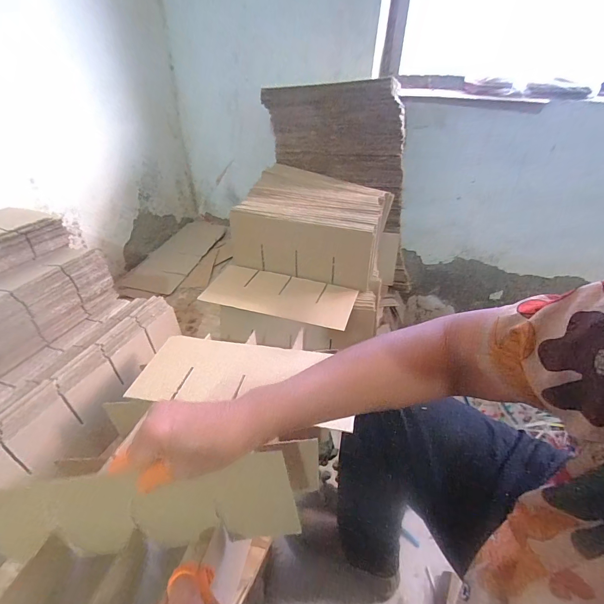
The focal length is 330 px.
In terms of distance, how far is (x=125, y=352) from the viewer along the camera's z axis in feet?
1.855

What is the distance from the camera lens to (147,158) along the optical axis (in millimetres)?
990

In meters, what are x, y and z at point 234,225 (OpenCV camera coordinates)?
(-0.151, -0.170, 0.739)

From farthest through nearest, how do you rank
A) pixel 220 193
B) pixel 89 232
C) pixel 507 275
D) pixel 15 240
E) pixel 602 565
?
pixel 220 193 → pixel 507 275 → pixel 89 232 → pixel 15 240 → pixel 602 565

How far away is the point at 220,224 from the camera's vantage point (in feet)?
3.828

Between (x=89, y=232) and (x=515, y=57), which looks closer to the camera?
(x=515, y=57)

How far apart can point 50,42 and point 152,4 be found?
301 mm

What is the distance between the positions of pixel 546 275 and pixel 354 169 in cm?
61.5

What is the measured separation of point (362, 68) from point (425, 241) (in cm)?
54.7

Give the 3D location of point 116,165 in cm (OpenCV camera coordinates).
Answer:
(-51.1, -37.6, 90.9)

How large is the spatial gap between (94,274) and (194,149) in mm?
663

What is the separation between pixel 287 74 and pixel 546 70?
697 millimetres

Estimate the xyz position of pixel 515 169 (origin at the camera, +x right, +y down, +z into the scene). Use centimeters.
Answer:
(52.7, -32.8, 83.6)

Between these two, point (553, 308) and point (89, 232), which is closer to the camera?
point (553, 308)

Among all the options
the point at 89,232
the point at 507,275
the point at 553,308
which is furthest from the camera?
the point at 507,275

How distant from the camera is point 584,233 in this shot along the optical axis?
2.820 feet

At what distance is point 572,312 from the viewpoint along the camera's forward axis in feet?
0.763

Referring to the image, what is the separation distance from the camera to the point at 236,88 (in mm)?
963

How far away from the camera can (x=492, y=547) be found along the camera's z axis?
320 mm

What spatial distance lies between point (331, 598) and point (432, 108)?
107.8 cm

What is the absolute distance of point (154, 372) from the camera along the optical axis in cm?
49.4

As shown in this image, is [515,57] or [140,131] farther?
[140,131]

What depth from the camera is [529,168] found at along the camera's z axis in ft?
2.705
